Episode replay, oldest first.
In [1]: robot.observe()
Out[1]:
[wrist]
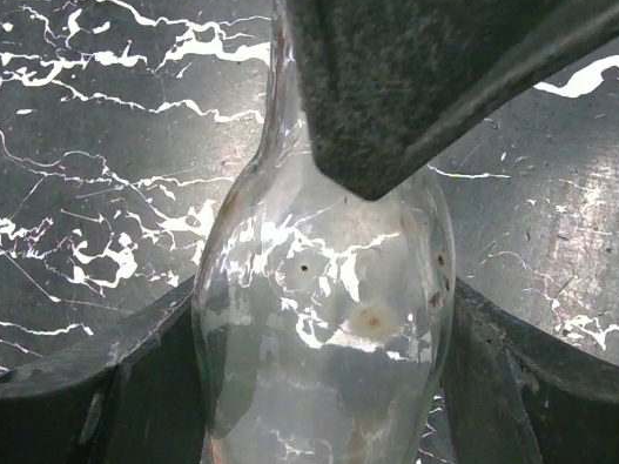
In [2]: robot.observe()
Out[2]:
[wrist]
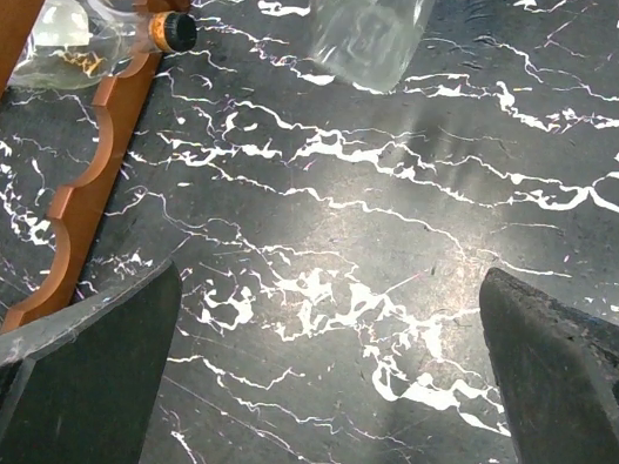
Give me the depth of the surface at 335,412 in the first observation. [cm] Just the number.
11.4
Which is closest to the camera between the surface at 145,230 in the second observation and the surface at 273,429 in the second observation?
surface at 273,429 in the second observation
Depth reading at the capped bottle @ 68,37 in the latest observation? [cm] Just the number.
46.5
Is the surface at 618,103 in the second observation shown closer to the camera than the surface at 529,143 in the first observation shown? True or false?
False.
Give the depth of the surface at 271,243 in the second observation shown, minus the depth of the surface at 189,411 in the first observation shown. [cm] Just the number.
24.4
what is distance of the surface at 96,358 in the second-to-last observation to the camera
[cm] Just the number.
8.3
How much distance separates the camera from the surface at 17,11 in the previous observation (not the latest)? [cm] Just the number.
32.2
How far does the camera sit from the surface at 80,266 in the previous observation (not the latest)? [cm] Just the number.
29.1
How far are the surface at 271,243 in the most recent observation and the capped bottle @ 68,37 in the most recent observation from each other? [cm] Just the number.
28.8
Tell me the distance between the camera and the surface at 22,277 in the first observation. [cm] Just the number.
30.0
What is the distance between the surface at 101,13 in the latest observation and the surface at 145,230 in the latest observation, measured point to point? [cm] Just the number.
19.8
